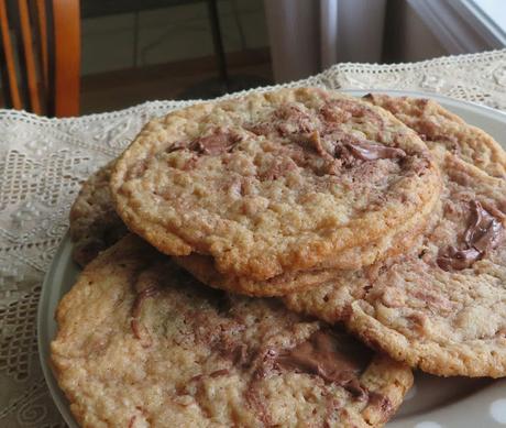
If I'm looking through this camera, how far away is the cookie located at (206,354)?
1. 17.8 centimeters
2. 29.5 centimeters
2
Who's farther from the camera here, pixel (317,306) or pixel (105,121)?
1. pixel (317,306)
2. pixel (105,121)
2
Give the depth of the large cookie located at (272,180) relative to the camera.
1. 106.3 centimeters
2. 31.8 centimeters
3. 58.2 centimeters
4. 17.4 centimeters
2
